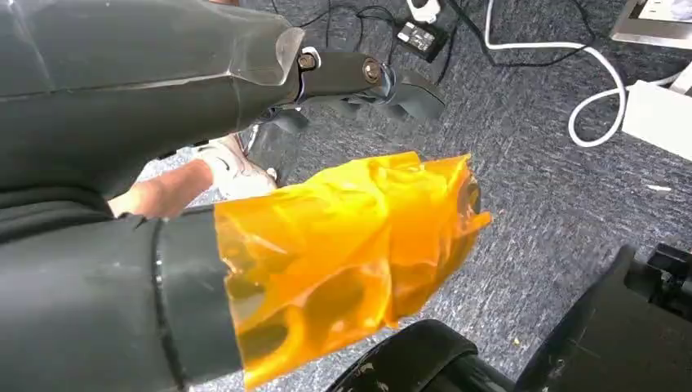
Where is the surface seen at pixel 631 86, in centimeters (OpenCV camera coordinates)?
(42.5, -17.0, 52.5)

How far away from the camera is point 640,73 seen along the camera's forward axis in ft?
1.714

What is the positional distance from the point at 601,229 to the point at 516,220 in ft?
0.397

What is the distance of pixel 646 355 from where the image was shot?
0.112 metres

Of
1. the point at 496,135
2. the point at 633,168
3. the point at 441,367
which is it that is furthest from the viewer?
the point at 496,135

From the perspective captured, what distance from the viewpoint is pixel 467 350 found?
0.123 m

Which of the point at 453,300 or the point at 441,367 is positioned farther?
the point at 453,300

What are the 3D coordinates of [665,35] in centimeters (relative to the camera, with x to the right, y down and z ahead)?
(46.3, -24.0, 51.2)

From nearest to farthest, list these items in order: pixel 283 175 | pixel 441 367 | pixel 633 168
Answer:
pixel 441 367 → pixel 633 168 → pixel 283 175

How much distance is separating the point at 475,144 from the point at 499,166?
63 millimetres

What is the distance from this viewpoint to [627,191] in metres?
0.509

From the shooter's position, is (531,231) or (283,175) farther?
(283,175)

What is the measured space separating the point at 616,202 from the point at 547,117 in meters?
0.173

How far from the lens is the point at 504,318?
0.587 metres

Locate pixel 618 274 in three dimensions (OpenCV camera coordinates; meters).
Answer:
(0.118, 0.034, 0.153)

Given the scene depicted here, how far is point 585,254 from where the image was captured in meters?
0.530

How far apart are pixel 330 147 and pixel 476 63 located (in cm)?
38.1

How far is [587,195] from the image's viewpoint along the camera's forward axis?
53.8 cm

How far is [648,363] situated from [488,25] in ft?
2.317

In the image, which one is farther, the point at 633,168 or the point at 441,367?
the point at 633,168

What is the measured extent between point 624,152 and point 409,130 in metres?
0.377

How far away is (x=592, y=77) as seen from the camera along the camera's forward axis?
0.556m

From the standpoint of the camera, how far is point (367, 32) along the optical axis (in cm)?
85.6
